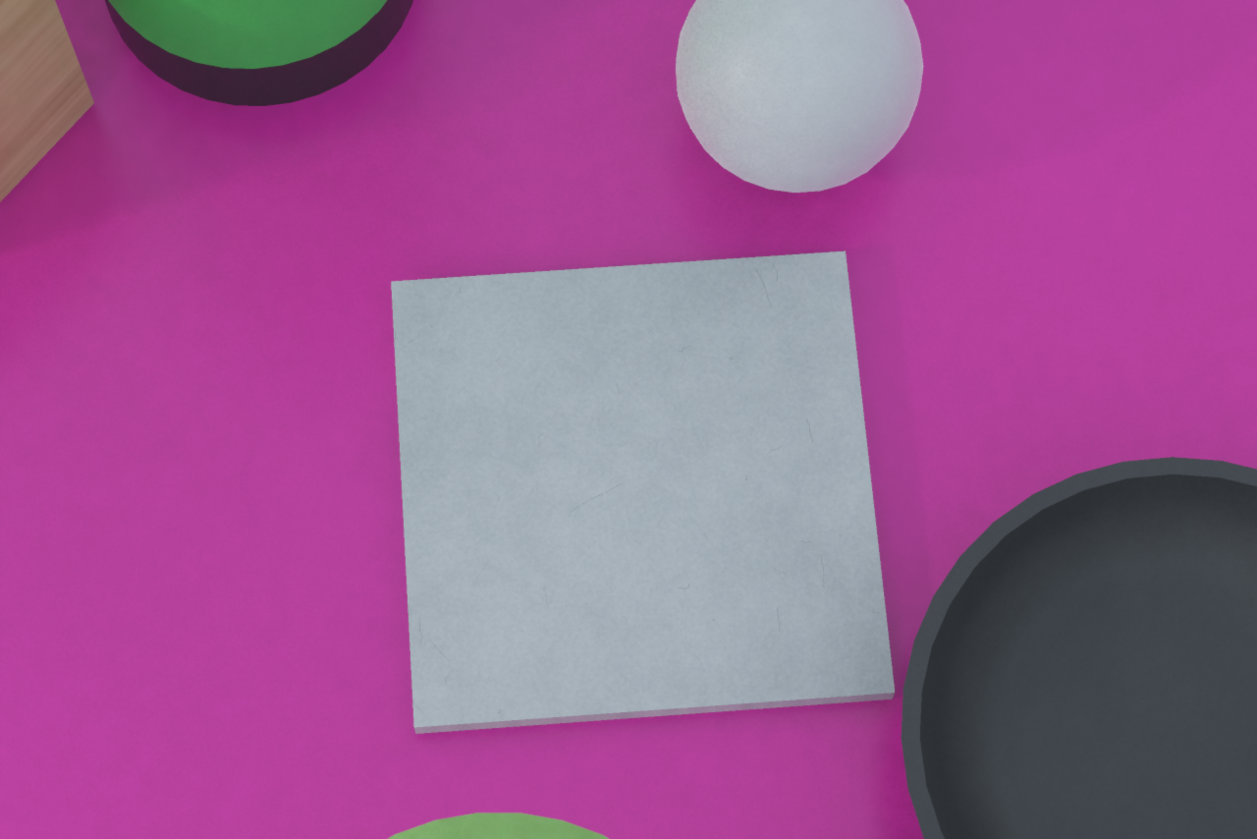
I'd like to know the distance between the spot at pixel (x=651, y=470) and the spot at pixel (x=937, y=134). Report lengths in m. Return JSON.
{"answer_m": 0.084}
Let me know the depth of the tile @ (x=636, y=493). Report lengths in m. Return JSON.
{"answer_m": 0.473}
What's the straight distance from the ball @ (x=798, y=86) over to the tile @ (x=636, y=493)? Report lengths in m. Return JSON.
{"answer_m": 0.074}
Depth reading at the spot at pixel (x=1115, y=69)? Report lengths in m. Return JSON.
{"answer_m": 0.507}
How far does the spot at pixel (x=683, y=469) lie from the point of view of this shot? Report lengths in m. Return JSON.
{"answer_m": 0.475}
